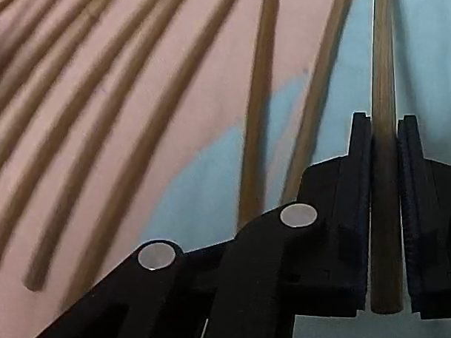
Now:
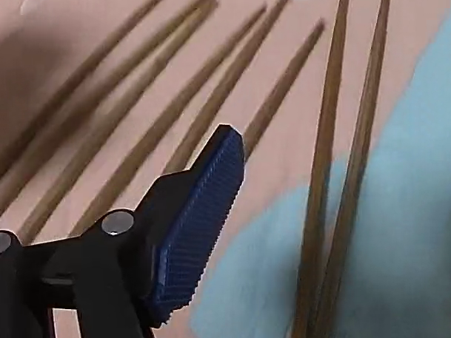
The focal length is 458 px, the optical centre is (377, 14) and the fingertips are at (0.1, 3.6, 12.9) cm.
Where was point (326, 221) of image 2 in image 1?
[267, 157]
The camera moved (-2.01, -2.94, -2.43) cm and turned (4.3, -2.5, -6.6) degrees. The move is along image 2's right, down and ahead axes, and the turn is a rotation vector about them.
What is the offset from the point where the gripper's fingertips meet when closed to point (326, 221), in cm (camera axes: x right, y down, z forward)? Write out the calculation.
In image 1: (267, 157)
Lens distortion: noticeable, but triangulation still works here
Corrected for the turn = (267, 157) rotated by (-4.3, 2.5, 6.6) degrees = (267, 181)
Disparity in x = 267 - 326 = -59 px
Pixels from centre = 267 - 377 = -110 px
Depth = (focal length * move right - pixels from centre * move ahead) / disparity = (458 * (-2.01) - (-110) * (-2.43)) / (-59) = (-920.58 - 267.3) / (-59) = -1187.88 / (-59) = 20.1 cm
Right of the camera: about -2.5 cm
Down from the camera: about 9.9 cm
Offset = (right, down, depth) - fingertips = (-2.5, 9.9, 20.1) - (0.1, 3.6, 12.9) = (-2.6, 6.3, 7.2) cm
Is that point where the fingertips would close? no
